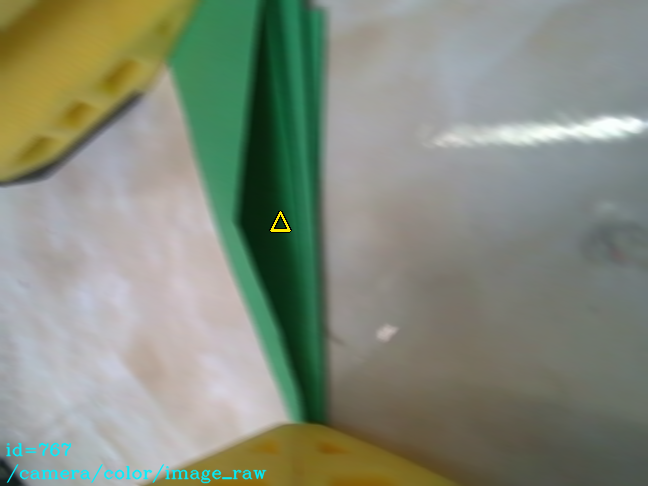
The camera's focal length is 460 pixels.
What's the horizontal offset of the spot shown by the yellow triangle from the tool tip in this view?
Left by 0.4 cm
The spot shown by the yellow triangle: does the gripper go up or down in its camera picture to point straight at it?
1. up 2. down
1
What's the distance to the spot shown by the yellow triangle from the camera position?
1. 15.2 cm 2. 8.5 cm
2
